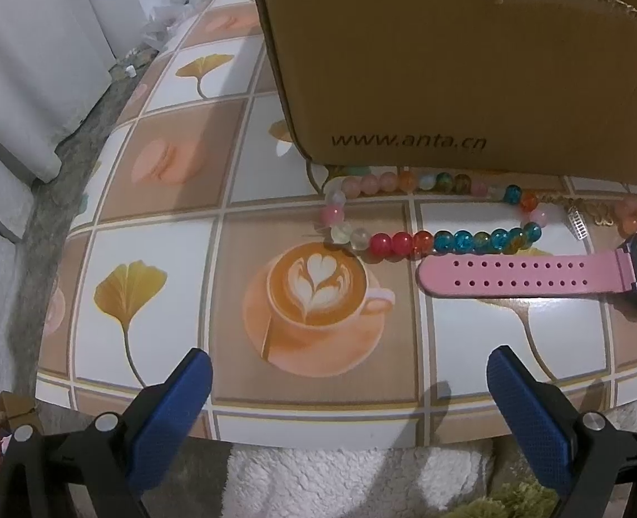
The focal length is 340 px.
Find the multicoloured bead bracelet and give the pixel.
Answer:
[431,218]

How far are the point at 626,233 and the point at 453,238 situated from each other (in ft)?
0.354

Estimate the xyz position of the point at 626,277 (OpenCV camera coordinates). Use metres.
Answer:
(0.147, 0.009, 0.114)

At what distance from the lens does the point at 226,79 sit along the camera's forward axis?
0.224 metres

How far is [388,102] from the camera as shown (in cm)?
13.0

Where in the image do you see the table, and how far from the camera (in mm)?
[169, 260], 159 mm

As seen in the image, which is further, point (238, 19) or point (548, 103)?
point (238, 19)

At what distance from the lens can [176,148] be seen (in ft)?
0.642

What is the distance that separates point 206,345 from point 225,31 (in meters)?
0.290

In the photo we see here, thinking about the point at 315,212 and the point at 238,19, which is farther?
the point at 238,19

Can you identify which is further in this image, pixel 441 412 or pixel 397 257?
pixel 397 257

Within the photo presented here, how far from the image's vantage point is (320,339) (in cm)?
13.3

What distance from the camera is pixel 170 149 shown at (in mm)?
197

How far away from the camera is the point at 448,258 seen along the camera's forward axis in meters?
0.138

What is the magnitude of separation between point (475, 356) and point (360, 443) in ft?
0.185

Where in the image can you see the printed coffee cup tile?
(317,301)

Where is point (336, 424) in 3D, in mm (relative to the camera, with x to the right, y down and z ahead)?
(6, 62, 118)

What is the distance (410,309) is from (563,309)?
0.071m

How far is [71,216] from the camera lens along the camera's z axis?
35.65 inches

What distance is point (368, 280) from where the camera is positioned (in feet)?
0.461
